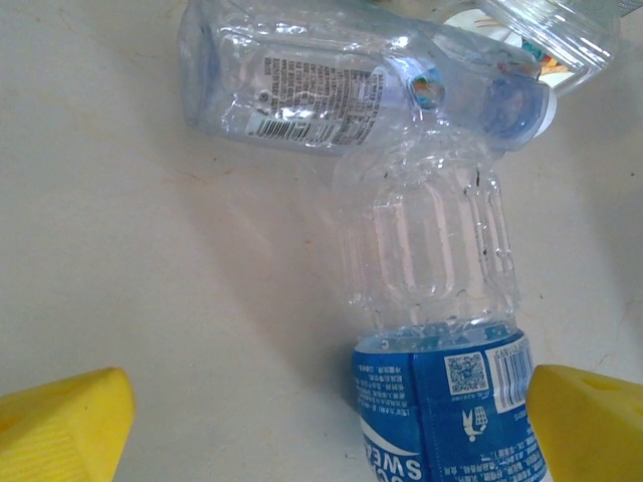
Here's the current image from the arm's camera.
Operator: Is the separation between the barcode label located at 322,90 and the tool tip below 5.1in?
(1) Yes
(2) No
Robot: 1
